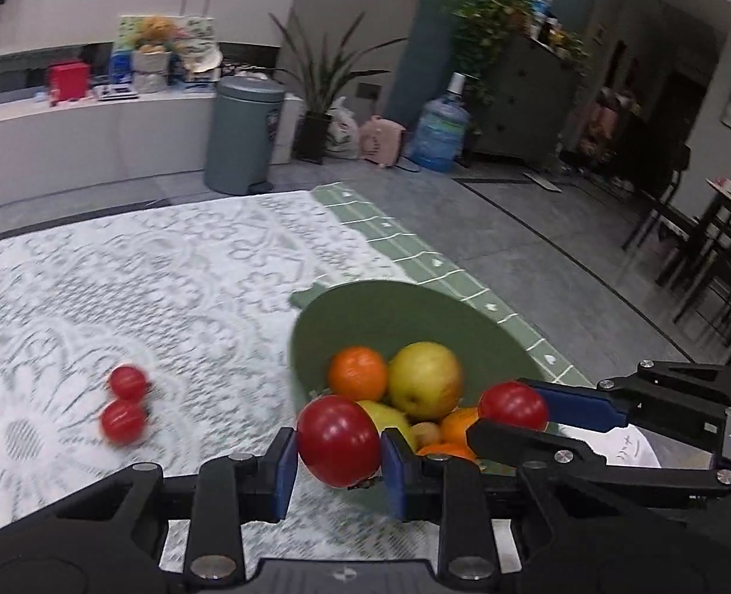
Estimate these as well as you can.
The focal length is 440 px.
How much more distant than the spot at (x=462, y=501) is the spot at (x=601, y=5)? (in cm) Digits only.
303
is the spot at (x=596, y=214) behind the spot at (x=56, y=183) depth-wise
yep
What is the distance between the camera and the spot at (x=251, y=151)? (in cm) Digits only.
145
